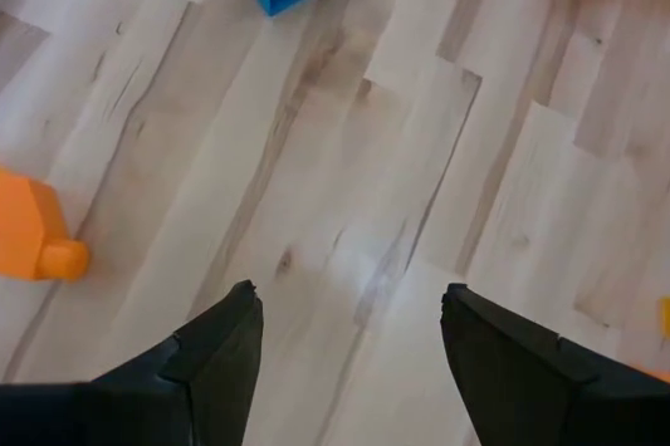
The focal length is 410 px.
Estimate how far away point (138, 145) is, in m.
0.294
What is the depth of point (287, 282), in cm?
29.3
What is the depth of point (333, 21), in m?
0.317
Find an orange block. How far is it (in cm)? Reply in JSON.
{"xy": [24, 249], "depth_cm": 25.1}
